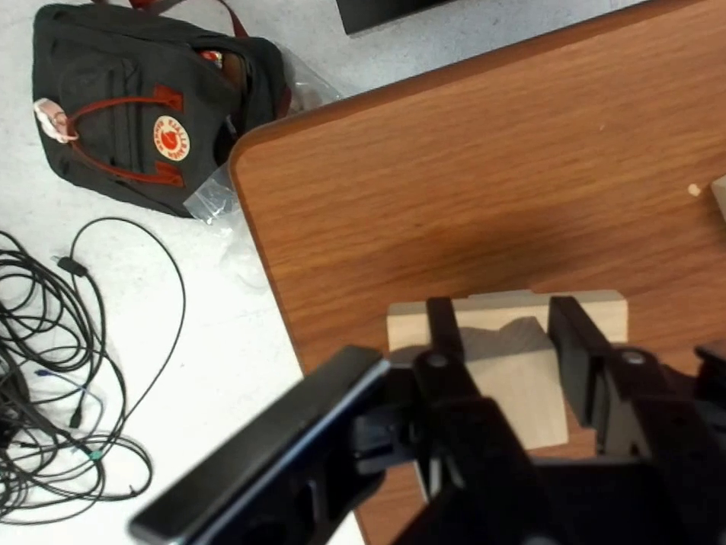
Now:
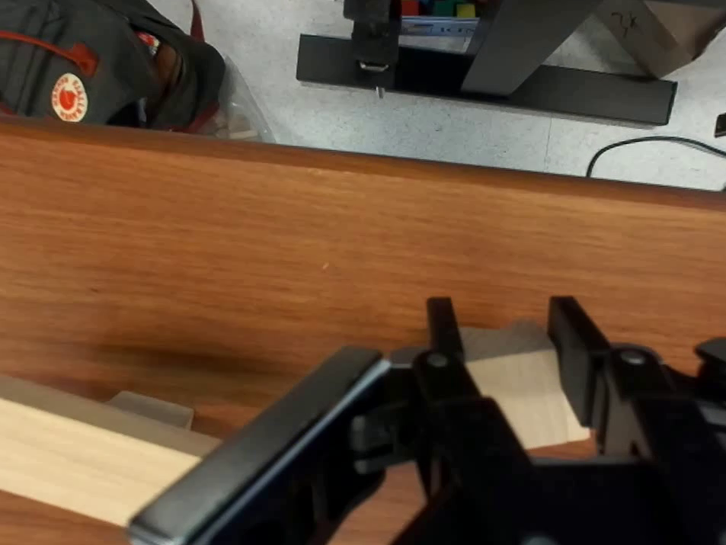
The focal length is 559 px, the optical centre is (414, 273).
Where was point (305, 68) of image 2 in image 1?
[349, 21]
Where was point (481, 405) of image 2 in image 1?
on the gripper
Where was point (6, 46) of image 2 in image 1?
[103, 115]
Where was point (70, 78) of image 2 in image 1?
[164, 119]
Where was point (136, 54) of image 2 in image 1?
[209, 73]
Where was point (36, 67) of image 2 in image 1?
[133, 122]
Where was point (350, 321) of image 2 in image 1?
[638, 165]
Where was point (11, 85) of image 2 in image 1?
[120, 148]
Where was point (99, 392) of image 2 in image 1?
hidden
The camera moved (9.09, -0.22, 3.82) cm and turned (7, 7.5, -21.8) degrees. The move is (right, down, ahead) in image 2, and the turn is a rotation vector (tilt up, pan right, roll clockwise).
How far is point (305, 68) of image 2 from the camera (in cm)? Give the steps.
Same point in image 1: (349, 21)
Lens distortion: small
With the camera's turn undone = (349, 21) rotated by (-7, -7.5, 21.8) degrees = (363, 76)
Disparity in x = 363 - 305 = 58 px
Pixels from centre = 363 - 414 = -51 px
Depth = (focal length * move right - pixels from centre * move ahead) / disparity = (559 * 9.09 - (-51) * 3.82) / 58 = (5081.31 - (-194.82)) / 58 = 5276.13 / 58 = 91.0 cm
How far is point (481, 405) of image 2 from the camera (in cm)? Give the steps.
Same point in image 1: it moves with the camera, so can't triangulate
Depth ~ 10.1 cm
